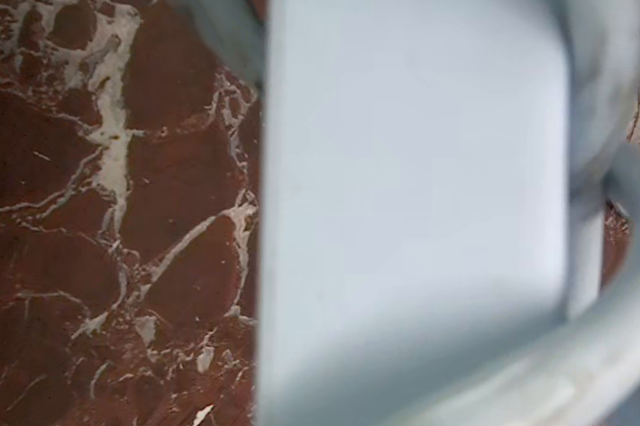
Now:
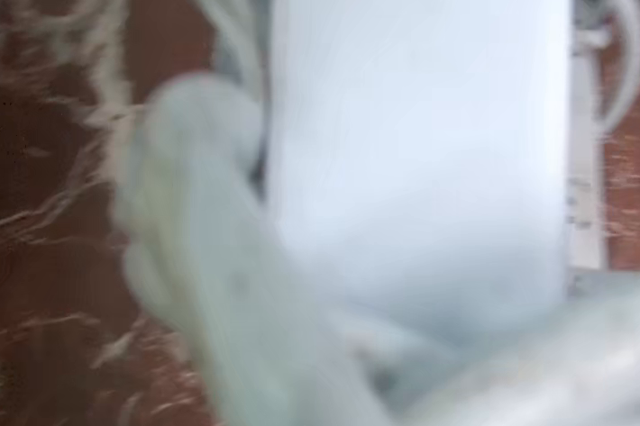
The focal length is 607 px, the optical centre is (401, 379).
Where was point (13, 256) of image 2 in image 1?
[13, 237]
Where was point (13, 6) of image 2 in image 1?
[36, 35]
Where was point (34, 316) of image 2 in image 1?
[26, 289]
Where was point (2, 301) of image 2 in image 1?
out of view
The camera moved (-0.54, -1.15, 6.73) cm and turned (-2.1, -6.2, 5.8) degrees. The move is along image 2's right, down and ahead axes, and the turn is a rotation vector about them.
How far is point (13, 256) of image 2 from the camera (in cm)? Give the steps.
Match in image 1: (13, 237)
Lens distortion: small, but non-square pixels can throw off triangulation
Depth by eye ≈ 24.7 cm
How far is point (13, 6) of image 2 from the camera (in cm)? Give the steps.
Match in image 1: (36, 35)
Lens distortion: small, but non-square pixels can throw off triangulation
Depth by eye ≈ 25.2 cm
